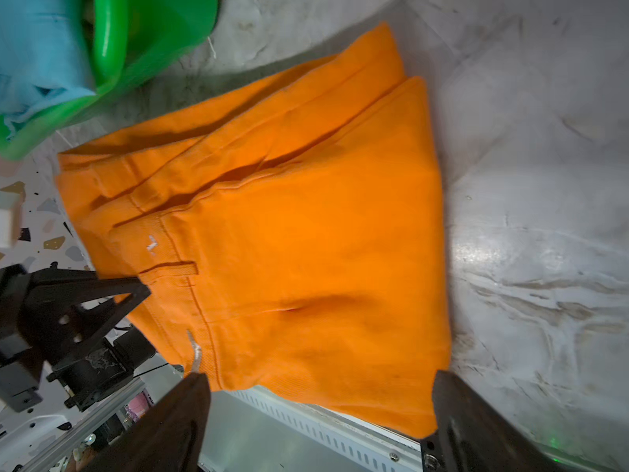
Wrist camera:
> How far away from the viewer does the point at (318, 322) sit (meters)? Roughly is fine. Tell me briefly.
About 0.21 metres.
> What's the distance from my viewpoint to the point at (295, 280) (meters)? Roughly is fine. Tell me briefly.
About 0.21 metres from the camera.
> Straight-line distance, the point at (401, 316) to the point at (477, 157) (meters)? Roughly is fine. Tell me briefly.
About 0.10 metres, straight-line.
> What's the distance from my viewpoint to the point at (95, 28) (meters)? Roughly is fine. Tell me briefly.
Around 0.13 metres.
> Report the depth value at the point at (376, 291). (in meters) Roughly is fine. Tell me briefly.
Estimated at 0.18 metres.
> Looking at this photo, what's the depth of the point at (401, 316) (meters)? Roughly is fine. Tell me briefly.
Estimated at 0.18 metres.
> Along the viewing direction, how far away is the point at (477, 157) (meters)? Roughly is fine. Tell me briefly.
Depth: 0.15 metres.
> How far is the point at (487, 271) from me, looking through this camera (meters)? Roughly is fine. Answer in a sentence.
The point at (487, 271) sits about 0.17 metres away.
